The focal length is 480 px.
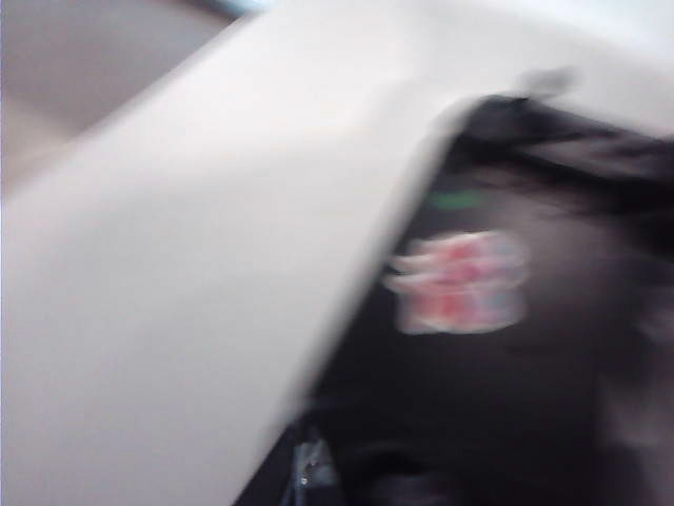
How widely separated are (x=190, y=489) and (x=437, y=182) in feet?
0.44

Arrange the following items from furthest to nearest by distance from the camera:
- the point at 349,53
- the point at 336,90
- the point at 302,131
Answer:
the point at 349,53, the point at 336,90, the point at 302,131

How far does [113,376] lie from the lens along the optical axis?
0.14m

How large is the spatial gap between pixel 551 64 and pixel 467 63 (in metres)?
0.07

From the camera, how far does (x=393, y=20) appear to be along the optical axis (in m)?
0.32

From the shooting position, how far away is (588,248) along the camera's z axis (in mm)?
177

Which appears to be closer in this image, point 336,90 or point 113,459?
point 113,459

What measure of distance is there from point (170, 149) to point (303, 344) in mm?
108

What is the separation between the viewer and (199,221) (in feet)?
0.61

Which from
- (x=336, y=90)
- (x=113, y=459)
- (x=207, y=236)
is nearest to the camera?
(x=113, y=459)

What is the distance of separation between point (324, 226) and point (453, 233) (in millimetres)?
53

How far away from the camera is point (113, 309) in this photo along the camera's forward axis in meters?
0.16

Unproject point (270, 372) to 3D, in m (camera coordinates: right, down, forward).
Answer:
(-0.025, 0.038, 0.155)

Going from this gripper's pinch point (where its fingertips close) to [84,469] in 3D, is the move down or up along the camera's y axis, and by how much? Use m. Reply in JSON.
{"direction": "down", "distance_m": 0.020}

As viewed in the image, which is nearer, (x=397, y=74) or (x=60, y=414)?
(x=60, y=414)

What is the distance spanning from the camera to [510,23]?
1.160ft

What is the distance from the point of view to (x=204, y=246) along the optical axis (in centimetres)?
18.0

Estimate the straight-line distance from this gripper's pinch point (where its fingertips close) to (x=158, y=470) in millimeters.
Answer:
61

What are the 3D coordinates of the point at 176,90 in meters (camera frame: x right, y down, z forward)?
(-0.082, -0.079, 0.233)

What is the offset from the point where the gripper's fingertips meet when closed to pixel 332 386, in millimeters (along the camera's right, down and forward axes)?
(5, 2, 48)

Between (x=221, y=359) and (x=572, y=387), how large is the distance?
0.11 metres

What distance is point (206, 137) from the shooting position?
217 millimetres

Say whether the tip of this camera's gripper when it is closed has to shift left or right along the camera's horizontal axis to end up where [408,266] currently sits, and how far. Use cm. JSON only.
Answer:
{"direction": "right", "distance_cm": 3.1}

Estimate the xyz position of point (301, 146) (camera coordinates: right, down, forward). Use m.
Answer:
(-0.021, -0.051, 0.225)

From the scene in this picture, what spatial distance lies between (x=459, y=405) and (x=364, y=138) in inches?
5.69

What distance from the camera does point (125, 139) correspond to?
0.677 ft
